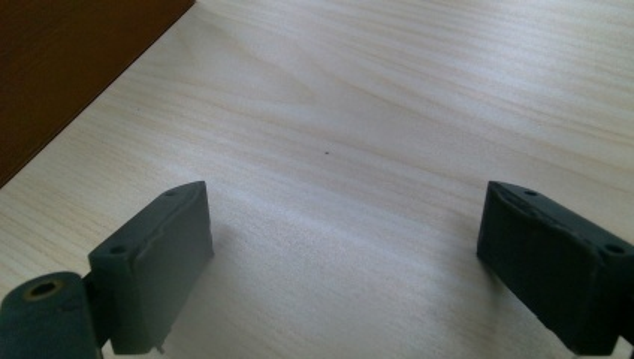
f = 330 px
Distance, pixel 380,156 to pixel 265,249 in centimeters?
Estimated: 5.2 centimetres.
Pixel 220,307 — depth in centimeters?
I'd estimate 9.5 centimetres.
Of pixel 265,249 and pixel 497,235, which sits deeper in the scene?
Farther: pixel 265,249
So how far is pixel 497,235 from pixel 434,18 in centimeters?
Close to 11.6 centimetres.
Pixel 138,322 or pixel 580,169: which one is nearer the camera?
The closer one is pixel 138,322.
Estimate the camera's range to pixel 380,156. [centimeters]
The camera is 11.9 centimetres from pixel 380,156.
